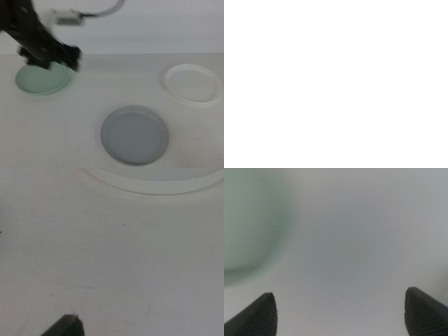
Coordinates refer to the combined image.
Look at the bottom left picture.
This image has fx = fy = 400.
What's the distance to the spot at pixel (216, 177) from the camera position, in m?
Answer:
0.386 m.
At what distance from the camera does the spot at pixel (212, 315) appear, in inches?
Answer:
11.0 in.
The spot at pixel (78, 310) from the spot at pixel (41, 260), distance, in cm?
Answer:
6.0 cm.
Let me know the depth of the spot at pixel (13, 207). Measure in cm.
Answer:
38.0 cm.
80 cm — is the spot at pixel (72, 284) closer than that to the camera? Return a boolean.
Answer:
True
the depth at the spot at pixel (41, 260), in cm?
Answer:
32.8 cm.
